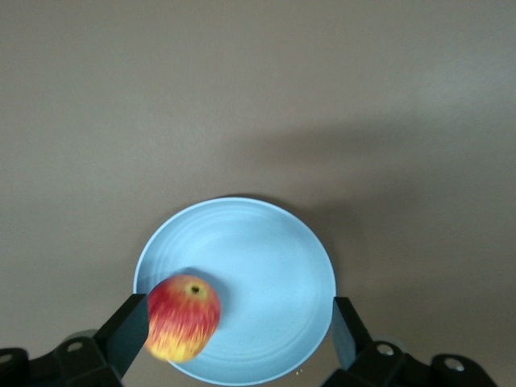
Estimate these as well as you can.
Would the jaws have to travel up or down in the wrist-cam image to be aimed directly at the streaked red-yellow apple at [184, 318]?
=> Down.
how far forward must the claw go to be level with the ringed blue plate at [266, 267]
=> 15.5 cm.
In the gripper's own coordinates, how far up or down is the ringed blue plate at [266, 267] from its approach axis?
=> Down by 2.4 cm.
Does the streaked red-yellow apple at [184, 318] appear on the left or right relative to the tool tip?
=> Left.
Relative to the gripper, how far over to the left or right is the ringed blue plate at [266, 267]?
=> Right by 1.6 cm.
